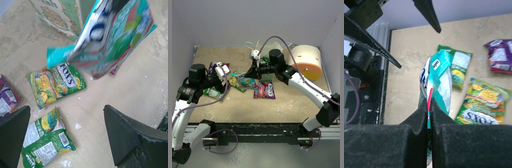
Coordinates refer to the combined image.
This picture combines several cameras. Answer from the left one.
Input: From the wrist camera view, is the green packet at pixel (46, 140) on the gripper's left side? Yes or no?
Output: yes
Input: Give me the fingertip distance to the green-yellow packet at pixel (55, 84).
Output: 27.4cm
